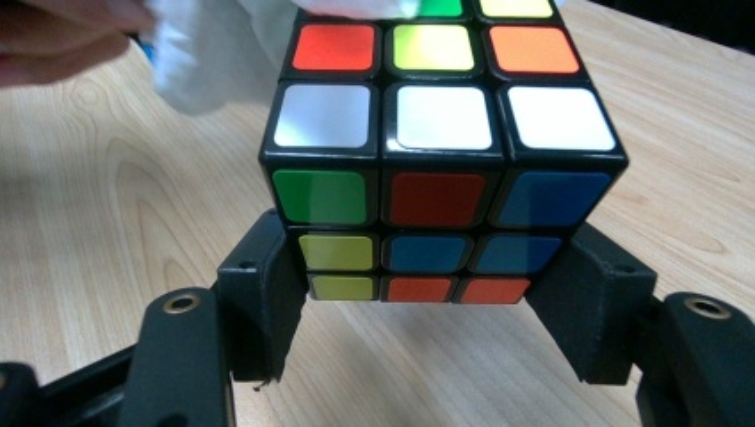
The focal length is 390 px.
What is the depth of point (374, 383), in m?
0.146
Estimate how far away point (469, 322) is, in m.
0.163
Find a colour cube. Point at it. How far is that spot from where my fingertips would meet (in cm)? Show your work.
Where the fingertips would meet: at (407, 235), depth ~ 11.2 cm
Colour cube: at (444, 159), depth ~ 5.7 cm
Ahead = object depth - fingertip depth = 5.7 - 11.2 = -5.5 cm
Right of the fingertips ~ 0.1 cm
Down from the fingertips ~ -1.4 cm
Straight-line distance = sqrt(ahead**2 + right**2 + down**2) = sqrt((-5.5)**2 + 0.1**2 + (-1.4)**2) = 5.7 cm
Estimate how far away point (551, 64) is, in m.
0.066
